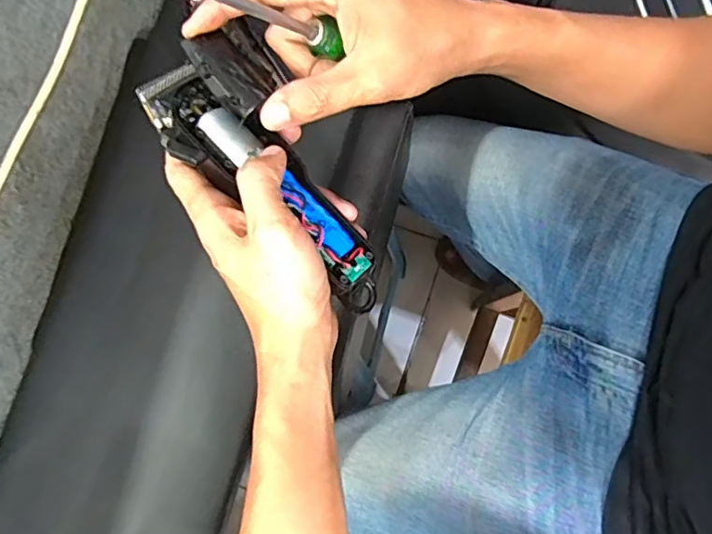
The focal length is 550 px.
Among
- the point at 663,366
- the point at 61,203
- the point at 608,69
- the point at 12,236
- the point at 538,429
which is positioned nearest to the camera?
the point at 608,69

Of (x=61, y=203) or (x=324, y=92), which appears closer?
(x=324, y=92)

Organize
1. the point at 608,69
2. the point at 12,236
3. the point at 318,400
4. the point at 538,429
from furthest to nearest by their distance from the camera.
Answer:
the point at 12,236 → the point at 538,429 → the point at 608,69 → the point at 318,400

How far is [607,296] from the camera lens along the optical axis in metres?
0.507

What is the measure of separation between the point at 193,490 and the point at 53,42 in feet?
1.372

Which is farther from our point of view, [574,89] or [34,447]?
[34,447]

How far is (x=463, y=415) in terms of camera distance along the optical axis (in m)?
0.532

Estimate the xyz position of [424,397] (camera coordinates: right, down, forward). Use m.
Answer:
(0.073, 0.138, 0.577)

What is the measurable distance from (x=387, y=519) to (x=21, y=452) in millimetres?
322

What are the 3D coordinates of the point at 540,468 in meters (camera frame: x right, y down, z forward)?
(0.164, 0.179, 0.479)

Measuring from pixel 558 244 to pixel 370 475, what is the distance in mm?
296

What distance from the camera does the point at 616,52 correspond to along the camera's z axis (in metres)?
0.341

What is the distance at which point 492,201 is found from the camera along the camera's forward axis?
61.1 centimetres

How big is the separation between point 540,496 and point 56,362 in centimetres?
43.4

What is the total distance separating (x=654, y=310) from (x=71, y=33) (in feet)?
1.946

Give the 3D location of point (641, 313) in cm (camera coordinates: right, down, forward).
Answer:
(25.2, 4.2, 47.7)

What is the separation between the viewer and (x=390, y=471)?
524 mm

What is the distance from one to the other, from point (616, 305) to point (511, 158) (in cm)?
20.4

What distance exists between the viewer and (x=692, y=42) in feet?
1.141

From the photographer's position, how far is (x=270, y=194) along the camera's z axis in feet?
0.958

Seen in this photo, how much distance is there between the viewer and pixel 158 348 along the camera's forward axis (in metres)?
0.485

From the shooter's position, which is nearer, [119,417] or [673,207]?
[119,417]

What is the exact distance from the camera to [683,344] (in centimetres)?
43.7
